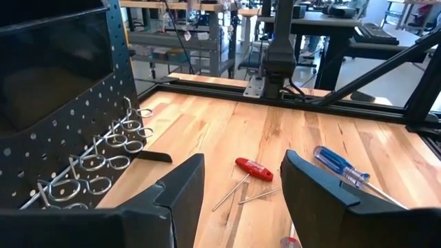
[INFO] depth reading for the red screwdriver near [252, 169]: 15.8 inches.
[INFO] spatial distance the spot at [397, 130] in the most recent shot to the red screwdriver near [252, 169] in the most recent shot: 16.4 inches.
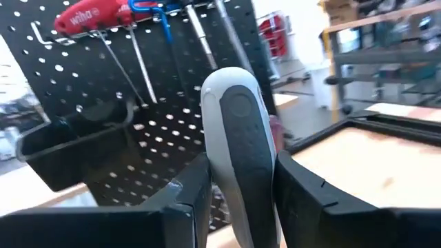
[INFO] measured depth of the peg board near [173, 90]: 12.2 inches.
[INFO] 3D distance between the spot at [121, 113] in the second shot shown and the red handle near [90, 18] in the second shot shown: 4.5 inches.
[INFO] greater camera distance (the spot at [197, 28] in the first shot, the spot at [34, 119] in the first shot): The spot at [197, 28] in the first shot.
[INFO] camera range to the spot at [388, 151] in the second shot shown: 19.1 inches.
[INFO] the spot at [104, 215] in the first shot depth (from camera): 1.4 inches.
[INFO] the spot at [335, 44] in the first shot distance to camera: 39.1 inches.
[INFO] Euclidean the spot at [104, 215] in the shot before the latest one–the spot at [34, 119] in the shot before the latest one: 9.0 inches.
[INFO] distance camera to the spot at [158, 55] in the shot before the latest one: 99.0 inches.
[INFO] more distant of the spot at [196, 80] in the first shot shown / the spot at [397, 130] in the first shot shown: The spot at [196, 80] in the first shot shown.
